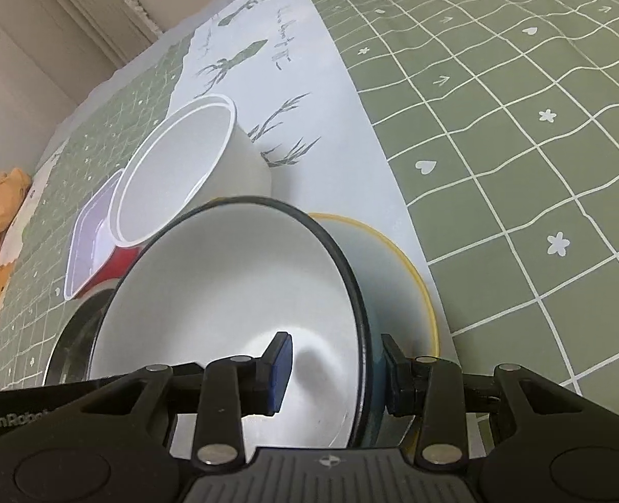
Measure the point at x=147, y=394 to the point at x=484, y=389, straight line. Give it in inches. 3
Between the point at x=484, y=389 and the point at x=389, y=129, what's closest to the camera? point at x=484, y=389
Which is nearer to us in this shot, the point at x=193, y=249 or the point at x=147, y=394? point at x=147, y=394
which is nearer, the point at x=581, y=3 or the point at x=161, y=1 point at x=581, y=3
What's the distance to the point at x=257, y=373 from the camera position? Give it in inches. 4
